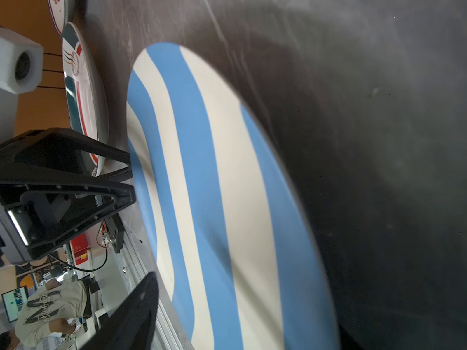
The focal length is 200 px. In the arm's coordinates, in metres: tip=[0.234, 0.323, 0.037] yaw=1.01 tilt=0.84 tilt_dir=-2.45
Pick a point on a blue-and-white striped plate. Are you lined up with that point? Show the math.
Blue-and-white striped plate: at (233, 246)
Where the gripper would land if it went straight down: (232, 275)
Offset right in the picture ≈ 0.001 m
Offset up in the picture ≈ 0.017 m
Picture right, in the arm's axes = (cos(yaw), sin(yaw)) = (cos(1.01), sin(1.01)) = (0.532, 0.847)
Picture up, in the arm's axes = (-sin(yaw), cos(yaw)) = (-0.847, 0.532)
Move = offset right × picture right + offset up × picture up = 0.001 × (0.532, 0.847) + 0.017 × (-0.847, 0.532) = (-0.014, 0.010) m
Goal = tip + move = (0.234, 0.323) + (-0.014, 0.010) = (0.220, 0.333) m
Distance to move = √((-0.014)² + 0.010²) = 0.017 m
Lined up (within 0.02 m)? 0.017 < 0.02, so yes
